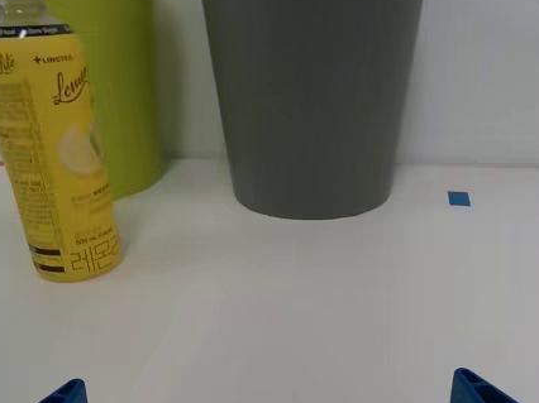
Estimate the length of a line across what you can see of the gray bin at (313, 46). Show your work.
Physical size ≈ 16.9 cm
Edges: (213, 65), (410, 65)
Size in pixels = 410 − 213 = 197 px
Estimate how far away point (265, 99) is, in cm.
40.4
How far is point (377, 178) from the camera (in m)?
0.454
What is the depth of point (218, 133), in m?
0.612
